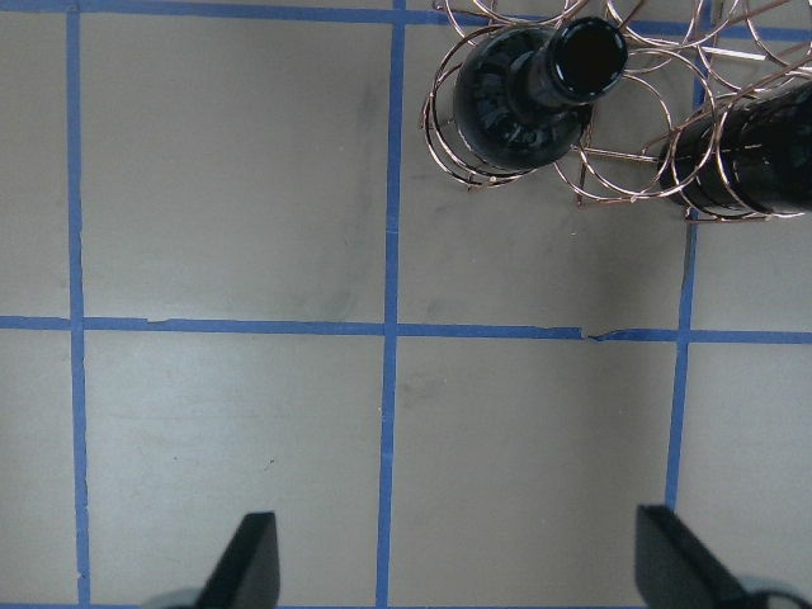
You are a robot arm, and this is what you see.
the bottle at (528, 85) forward offset from fingertips along the approach axis: 0.095 metres
in-hand camera vertical offset from the tool axis to the bottle at (528, 85): 0.141 metres up
the bottle at (528, 85) L/R of the gripper: Right
